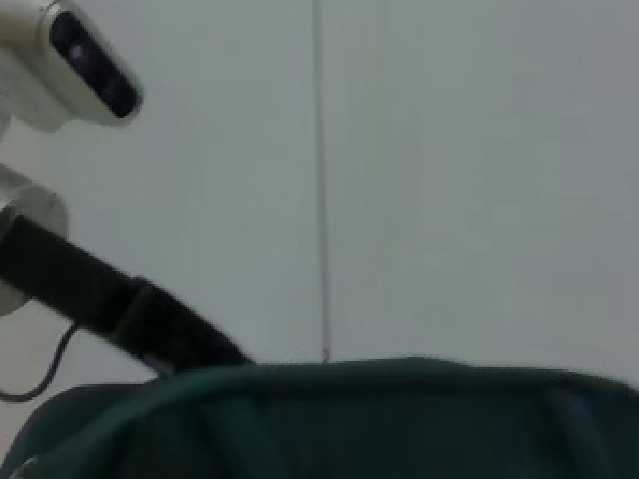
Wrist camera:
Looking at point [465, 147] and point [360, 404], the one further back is point [465, 147].
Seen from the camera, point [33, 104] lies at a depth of 572 millimetres.
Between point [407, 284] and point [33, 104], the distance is 287 millimetres.
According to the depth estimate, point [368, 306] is 803 millimetres from the camera.
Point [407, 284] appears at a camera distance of 779 millimetres.
